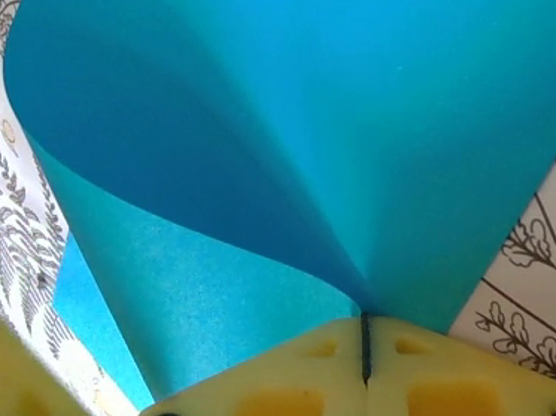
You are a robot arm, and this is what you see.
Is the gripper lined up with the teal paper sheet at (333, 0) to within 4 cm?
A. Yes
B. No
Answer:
B
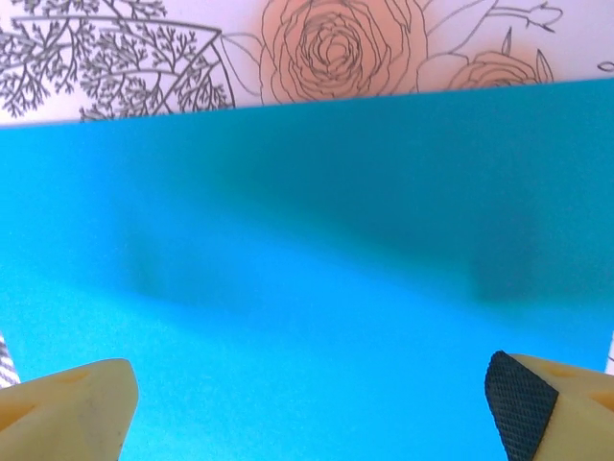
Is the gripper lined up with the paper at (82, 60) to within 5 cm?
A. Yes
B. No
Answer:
B
